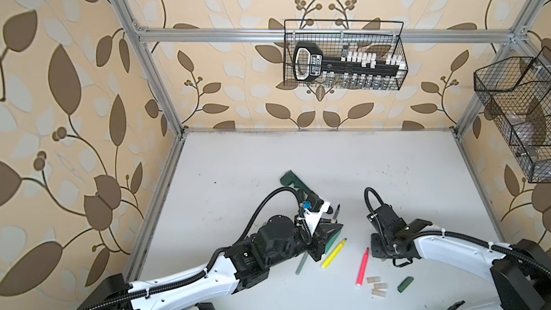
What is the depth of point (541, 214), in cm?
84.9
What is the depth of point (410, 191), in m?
1.04
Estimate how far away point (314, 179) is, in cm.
107.5
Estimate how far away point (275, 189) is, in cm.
69.6
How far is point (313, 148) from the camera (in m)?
1.25
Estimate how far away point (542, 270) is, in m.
0.43
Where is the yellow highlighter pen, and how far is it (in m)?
(335, 253), 0.892 m
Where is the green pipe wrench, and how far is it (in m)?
(289, 179), 1.053 m
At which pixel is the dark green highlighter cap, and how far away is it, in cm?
(404, 284), 83.4 cm
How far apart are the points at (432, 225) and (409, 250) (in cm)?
7.5
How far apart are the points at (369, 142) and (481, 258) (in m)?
0.76
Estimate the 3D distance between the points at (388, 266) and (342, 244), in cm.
14.6
